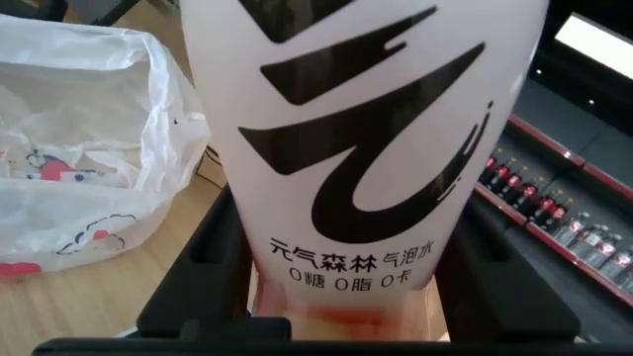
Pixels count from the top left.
Q1. Please report the distance between the lens and point <120, 293>. Report lengths in inches. Answer in JSON.
A1. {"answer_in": 9.7}

Q2. What's the camera's distance to point <302, 244>? Report lengths in inches. Answer in JSON.
A2. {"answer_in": 2.9}

Q3. Check if point <98, 131> is closer to camera than point <448, 274>. Answer in JSON.
A3. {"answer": false}

Q4. i need the depth for point <95, 85>
Report lengths in inches. Answer in JSON.
A4. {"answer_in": 14.8}

Q5. point <59, 272> vs point <274, 118>, which is further away
Answer in JSON.
A5. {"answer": "point <59, 272>"}

Q6. I want to know how far point <98, 131> is from point <302, 244>. Report lengths in inches. Answer in JSON.
A6. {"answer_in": 16.0}

Q7. What's the straight distance from point <59, 272> over to point <120, 293>? Report lengths in inches. Answer in JSON.
A7. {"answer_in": 1.7}

